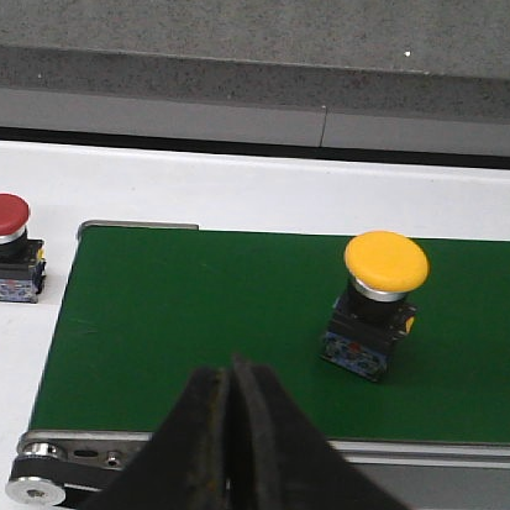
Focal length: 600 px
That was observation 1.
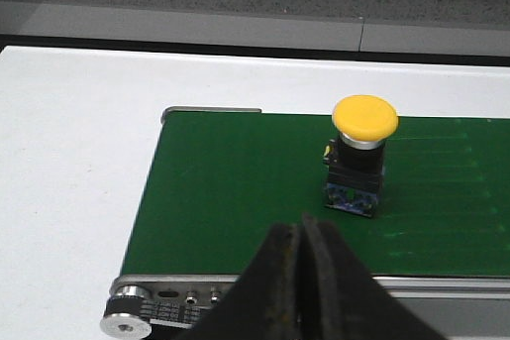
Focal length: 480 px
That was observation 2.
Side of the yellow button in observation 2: right.
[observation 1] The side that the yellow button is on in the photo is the right.
